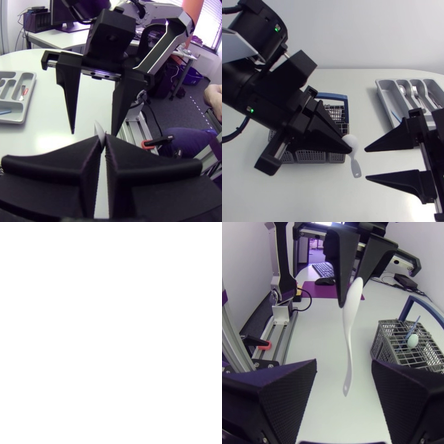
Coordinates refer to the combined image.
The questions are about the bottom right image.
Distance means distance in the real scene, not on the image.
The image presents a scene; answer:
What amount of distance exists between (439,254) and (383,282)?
0.510 meters

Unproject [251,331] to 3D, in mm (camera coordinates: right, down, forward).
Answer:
(-1010, -7, 1520)

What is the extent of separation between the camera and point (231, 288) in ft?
3.969

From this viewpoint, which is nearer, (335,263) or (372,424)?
(335,263)

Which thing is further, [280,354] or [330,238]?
[280,354]

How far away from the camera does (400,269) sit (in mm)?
1234

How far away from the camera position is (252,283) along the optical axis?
5.415ft

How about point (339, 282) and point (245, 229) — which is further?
point (245, 229)

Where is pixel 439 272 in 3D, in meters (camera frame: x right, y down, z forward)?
(0.736, -0.422, 0.702)

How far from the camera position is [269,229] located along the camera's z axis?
0.937ft

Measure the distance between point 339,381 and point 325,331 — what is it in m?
0.204

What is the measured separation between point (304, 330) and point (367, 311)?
12.35 inches

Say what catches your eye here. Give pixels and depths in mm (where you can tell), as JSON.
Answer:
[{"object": "basket", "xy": [406, 346], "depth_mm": 301}, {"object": "spoon", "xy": [350, 326]}]

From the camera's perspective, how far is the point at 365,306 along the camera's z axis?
26.36 inches

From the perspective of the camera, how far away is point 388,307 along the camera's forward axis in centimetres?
67.9

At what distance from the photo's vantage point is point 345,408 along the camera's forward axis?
0.291 meters

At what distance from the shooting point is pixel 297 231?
0.129m

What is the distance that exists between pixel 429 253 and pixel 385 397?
3.843 ft
